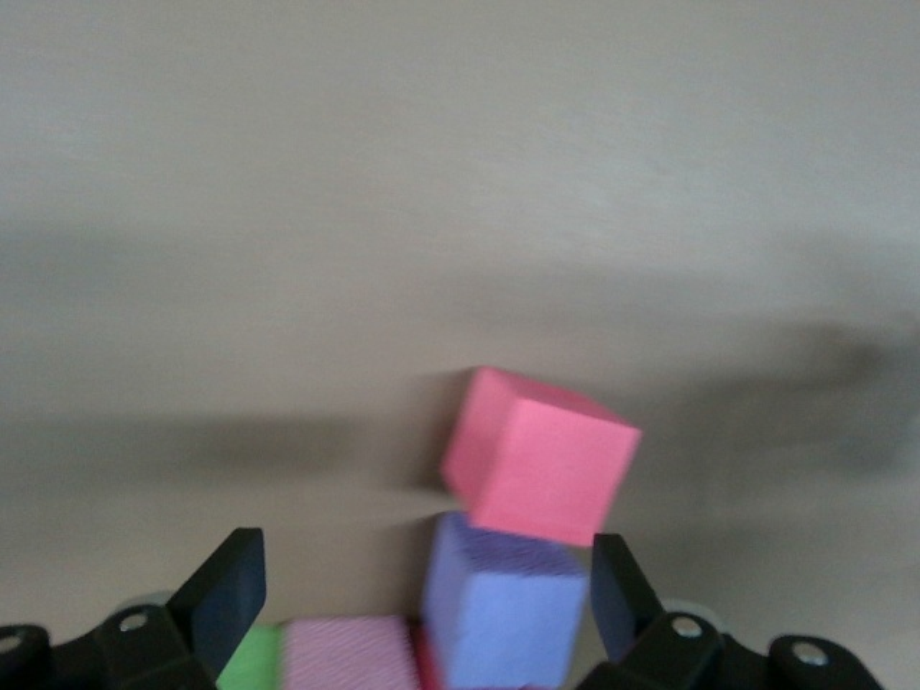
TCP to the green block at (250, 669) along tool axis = 8.6 cm
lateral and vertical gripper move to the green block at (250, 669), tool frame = left: 9.0 cm / down: 9.4 cm
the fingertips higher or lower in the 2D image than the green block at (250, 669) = higher
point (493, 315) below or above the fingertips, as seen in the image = above
